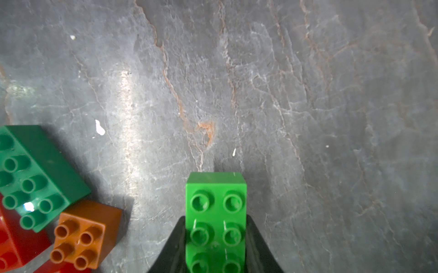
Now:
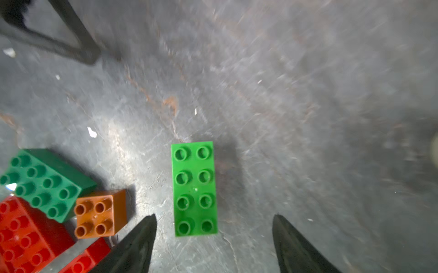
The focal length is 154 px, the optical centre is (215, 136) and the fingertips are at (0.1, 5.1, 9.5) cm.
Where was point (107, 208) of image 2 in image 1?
[95, 239]
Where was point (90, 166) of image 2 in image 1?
[88, 168]
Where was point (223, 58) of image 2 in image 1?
[295, 97]
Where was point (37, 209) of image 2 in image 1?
[12, 210]
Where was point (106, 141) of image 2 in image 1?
[115, 145]
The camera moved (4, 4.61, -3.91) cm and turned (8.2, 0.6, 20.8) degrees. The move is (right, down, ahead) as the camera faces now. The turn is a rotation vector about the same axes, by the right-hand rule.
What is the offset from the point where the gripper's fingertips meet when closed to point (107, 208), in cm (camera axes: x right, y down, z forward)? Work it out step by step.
Match in image 1: (95, 239)
Lens distortion: small
With the camera's turn undone = (95, 239) rotated by (-8.2, -0.6, -20.8) degrees = (131, 319)
Disparity in y = 319 - 208 = 111 px
Pixels from centre = 319 - 136 = 183 px
Depth = (focal length * move down - pixels from centre * move ahead) / disparity = (154 * 4.61 - 183 * (-3.91)) / 111 = (709.94 - (-715.53)) / 111 = 1425.47 / 111 = 12.8 cm
Right of the camera: about -8.9 cm
Down from the camera: about 5.7 cm
Offset = (right, down, depth) - fingertips = (-8.9, 5.7, 12.8) - (0.1, 5.1, 9.5) = (-9.0, 0.6, 3.3) cm
Between the fingers? no
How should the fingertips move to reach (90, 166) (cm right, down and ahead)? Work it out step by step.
Match in image 1: (88, 168)
Lens distortion: small
With the camera's turn undone = (88, 168) rotated by (-8.2, -0.6, -20.8) degrees = (102, 239)
Disparity in y = 239 - 166 = 73 px
Pixels from centre = 239 - 136 = 103 px
Depth = (focal length * move down - pixels from centre * move ahead) / disparity = (154 * 4.61 - 103 * (-3.91)) / 73 = (709.94 - (-402.73)) / 73 = 1112.67 / 73 = 15.2 cm
Right of the camera: about -12.4 cm
Down from the camera: about 2.8 cm
Offset = (right, down, depth) - fingertips = (-12.4, 2.8, 15.2) - (0.1, 5.1, 9.5) = (-12.5, -2.3, 5.7) cm
Between the fingers? no
